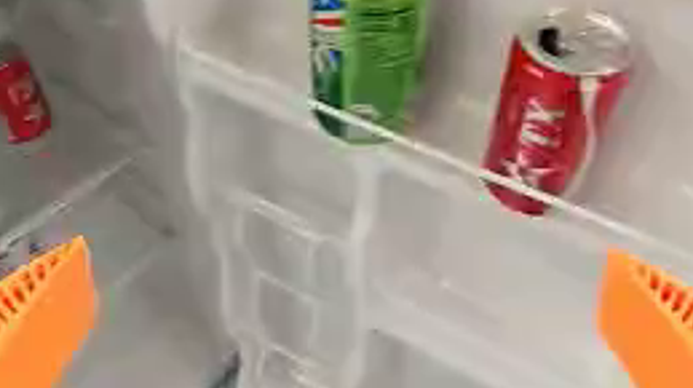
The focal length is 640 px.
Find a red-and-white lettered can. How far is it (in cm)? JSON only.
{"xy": [571, 60], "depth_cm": 28.7}
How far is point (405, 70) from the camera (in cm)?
34.8
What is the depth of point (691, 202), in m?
0.321
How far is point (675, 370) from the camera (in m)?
0.143
